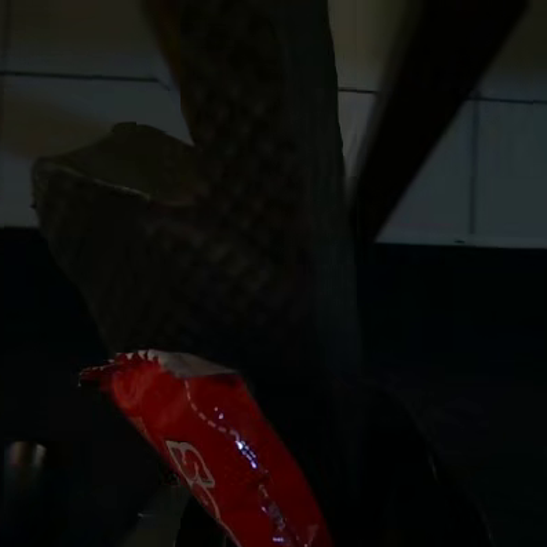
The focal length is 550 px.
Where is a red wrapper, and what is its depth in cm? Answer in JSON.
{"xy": [228, 470], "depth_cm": 5.7}
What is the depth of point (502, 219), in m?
0.640
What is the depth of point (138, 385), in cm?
6.0
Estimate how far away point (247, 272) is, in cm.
6.4
